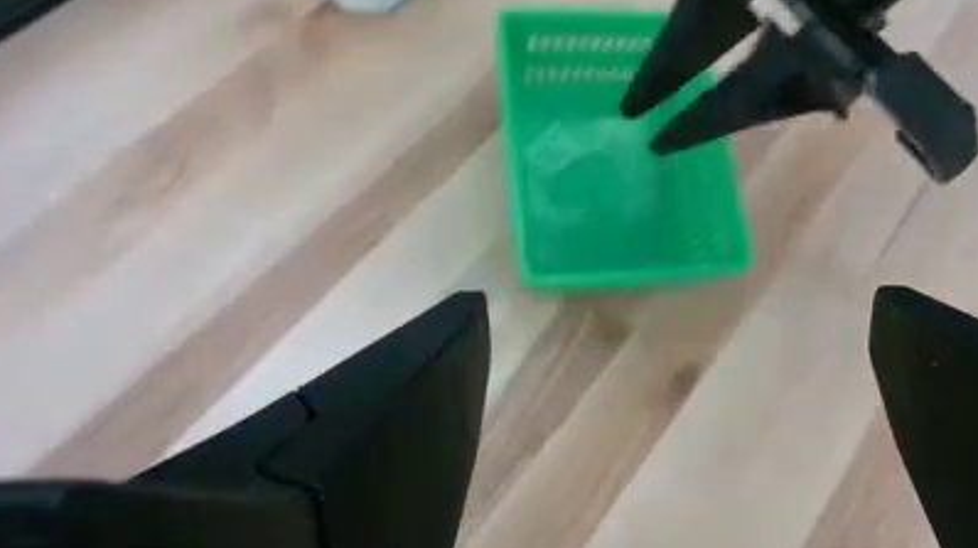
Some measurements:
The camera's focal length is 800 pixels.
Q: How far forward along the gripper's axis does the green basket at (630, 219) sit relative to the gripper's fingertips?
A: 12.6 inches
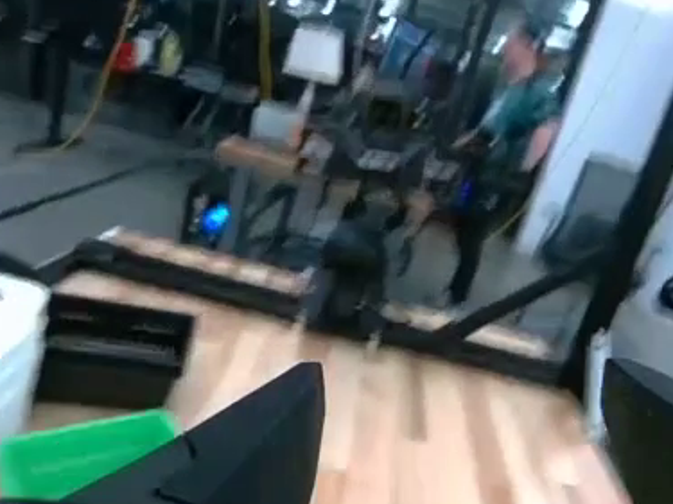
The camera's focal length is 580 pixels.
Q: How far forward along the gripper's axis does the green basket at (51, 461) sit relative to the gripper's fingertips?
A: 9.1 inches
